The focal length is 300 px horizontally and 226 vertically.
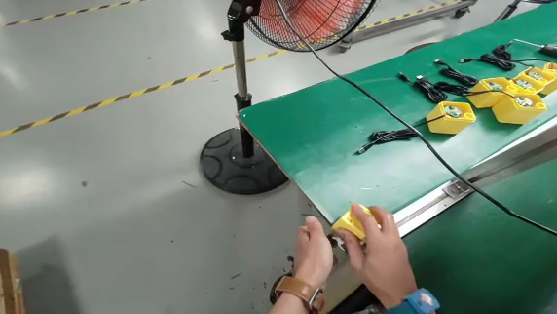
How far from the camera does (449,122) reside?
60.4cm

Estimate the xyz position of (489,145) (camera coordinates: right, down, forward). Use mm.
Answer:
(469, -37, 674)

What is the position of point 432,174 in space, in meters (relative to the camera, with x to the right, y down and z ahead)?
(0.296, 0.042, 0.600)

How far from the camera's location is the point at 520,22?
0.928 metres

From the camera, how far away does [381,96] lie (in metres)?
0.693

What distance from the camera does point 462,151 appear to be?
0.658m

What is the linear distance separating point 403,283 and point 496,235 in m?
0.263

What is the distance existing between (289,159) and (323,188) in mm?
98

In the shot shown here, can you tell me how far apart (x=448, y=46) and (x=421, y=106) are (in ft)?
1.114

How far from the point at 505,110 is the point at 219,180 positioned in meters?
1.077

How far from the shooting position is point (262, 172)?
1377 mm

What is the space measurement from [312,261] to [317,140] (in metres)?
0.298

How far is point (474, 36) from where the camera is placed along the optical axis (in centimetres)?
84.3

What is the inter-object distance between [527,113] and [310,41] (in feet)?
1.678

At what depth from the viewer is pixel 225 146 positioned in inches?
57.15

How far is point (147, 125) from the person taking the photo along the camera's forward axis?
1.629 metres

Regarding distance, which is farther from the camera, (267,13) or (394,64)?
(394,64)

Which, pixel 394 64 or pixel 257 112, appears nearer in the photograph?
pixel 257 112

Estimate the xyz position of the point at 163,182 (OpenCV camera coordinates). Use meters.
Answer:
(-0.514, 0.142, 1.429)

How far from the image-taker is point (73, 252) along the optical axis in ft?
4.079
